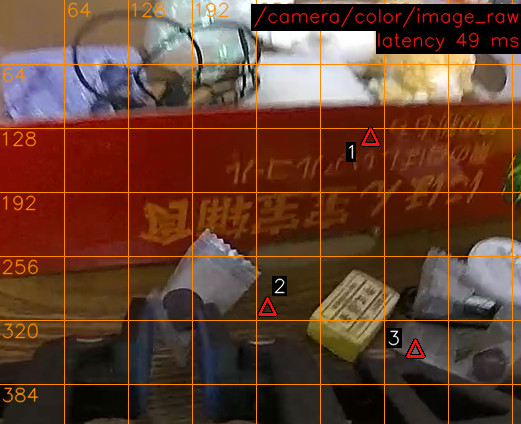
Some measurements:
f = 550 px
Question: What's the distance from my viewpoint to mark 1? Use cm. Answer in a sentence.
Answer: Mark 1 is at a depth of 20.4 centimeters.

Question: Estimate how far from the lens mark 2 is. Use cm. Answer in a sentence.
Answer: The depth at mark 2 is 20.8 centimeters.

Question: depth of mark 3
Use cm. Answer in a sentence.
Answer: Mark 3 is at a depth of 19.6 centimeters.

